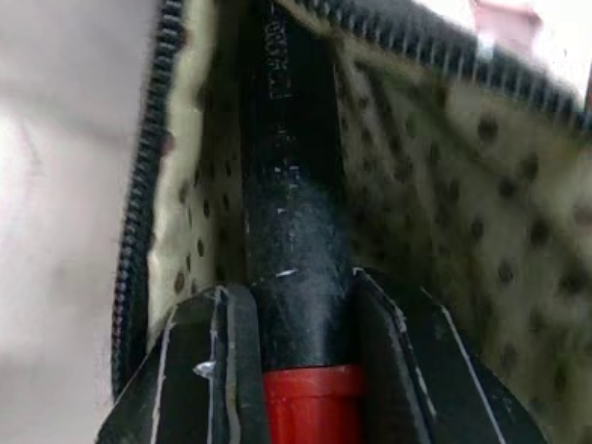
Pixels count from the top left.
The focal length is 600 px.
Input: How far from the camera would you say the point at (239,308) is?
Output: 81 mm.
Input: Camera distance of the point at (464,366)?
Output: 69 mm.
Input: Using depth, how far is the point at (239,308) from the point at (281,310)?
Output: 9 mm.
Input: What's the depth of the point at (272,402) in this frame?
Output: 83 mm.
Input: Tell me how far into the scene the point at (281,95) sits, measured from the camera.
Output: 98 mm.
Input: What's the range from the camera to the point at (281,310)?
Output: 89 mm.
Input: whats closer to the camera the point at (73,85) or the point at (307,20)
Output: The point at (307,20).
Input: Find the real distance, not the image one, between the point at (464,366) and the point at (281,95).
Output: 51 mm.
